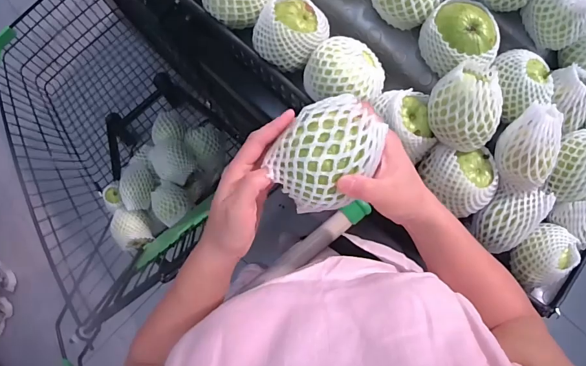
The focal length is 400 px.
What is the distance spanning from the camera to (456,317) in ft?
0.943

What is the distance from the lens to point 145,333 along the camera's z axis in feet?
1.313

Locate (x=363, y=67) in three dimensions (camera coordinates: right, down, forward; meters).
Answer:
(0.085, -0.134, 0.451)

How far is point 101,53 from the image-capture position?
102.5cm

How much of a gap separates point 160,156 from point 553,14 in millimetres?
843

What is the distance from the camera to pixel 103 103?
3.387ft

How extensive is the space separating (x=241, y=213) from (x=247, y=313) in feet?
0.289

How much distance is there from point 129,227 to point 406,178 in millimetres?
733

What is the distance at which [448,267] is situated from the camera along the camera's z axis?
382mm

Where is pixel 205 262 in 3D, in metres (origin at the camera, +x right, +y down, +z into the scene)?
(-0.081, 0.077, 0.367)

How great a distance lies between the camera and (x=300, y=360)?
0.890 feet

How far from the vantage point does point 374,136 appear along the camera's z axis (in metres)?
0.339

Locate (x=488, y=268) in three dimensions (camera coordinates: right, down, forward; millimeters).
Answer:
(208, 101, 387)

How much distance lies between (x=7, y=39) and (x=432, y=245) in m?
1.020

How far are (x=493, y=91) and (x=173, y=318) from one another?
41.6 centimetres

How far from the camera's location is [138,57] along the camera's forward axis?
1.041 m

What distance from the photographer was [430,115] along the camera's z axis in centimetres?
44.6
